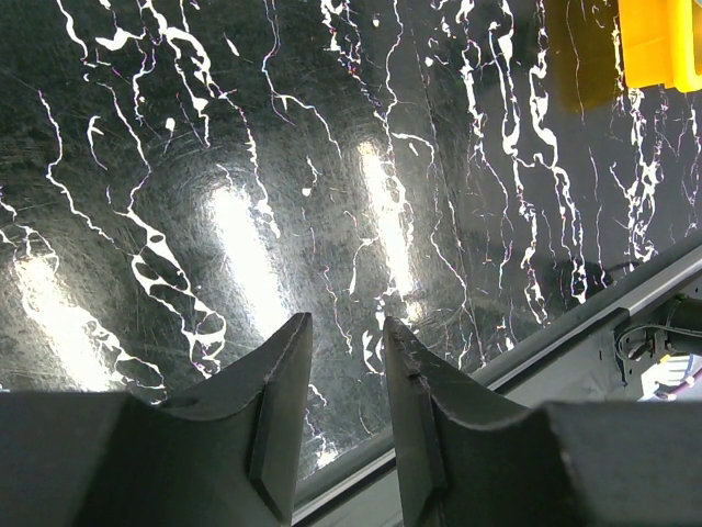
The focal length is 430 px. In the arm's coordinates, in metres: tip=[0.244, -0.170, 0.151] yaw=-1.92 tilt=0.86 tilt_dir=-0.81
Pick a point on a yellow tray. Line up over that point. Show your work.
Yellow tray: pixel (661, 30)
Spot straight below the gripper: (246, 273)
Gap right in the picture ~ 0.352 m
Gap up in the picture ~ 0.200 m
Picture right, in the arm's axes = (cos(yaw), sin(yaw)) = (cos(-1.92), sin(-1.92)) = (-0.342, -0.940)
Picture up, in the arm's axes = (-sin(yaw), cos(yaw)) = (0.940, -0.342)
Move = gap right * picture right + gap up * picture up = 0.352 * (-0.342, -0.940) + 0.200 * (0.940, -0.342) = (0.068, -0.399) m
Goal = tip + move = (0.244, -0.170) + (0.068, -0.399) = (0.312, -0.569) m
Distance to move = sqrt(0.068**2 + (-0.399)**2) = 0.405 m
Already lined up (within 0.02 m)? 0.405 >= 0.02, so no
